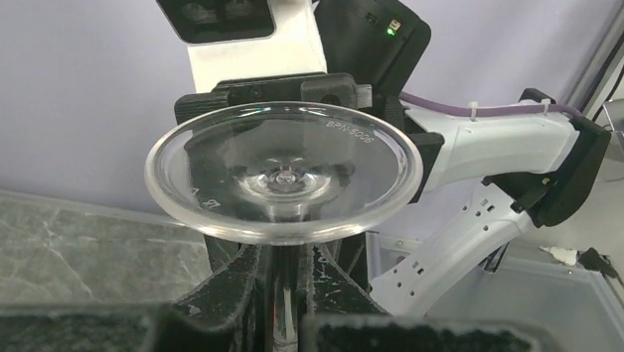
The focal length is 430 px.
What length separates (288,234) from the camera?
8.9 cm

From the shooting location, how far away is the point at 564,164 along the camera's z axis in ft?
1.358

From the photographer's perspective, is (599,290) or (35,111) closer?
(35,111)

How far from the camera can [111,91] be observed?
2.224ft

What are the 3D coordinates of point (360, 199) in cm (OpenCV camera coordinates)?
(1.2, 0.6, 10.7)

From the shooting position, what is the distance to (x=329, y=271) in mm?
98

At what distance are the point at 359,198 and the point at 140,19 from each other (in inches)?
23.93

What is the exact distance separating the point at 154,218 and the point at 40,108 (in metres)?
0.261

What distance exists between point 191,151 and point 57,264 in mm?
665

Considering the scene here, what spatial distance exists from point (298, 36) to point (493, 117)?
24.6cm

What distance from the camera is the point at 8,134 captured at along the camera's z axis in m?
0.738

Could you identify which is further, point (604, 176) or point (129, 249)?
point (604, 176)

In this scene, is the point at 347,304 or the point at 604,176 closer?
the point at 347,304

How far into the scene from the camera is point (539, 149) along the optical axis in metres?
0.382

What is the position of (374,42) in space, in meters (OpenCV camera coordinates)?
(0.035, -0.075, 0.242)

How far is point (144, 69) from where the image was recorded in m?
0.654

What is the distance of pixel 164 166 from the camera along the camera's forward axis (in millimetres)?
110

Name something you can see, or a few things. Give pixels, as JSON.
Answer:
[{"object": "wine glass", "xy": [282, 172]}]
